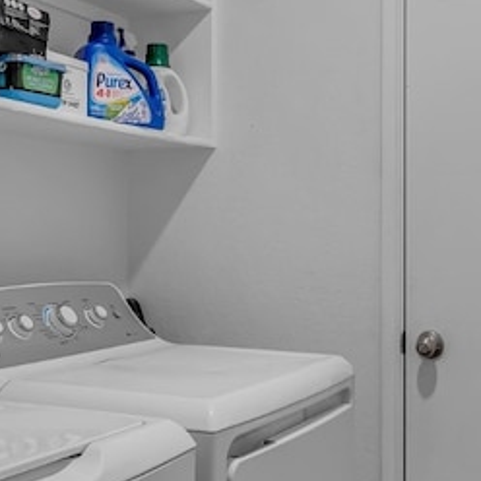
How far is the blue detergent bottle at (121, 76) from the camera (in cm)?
222.9
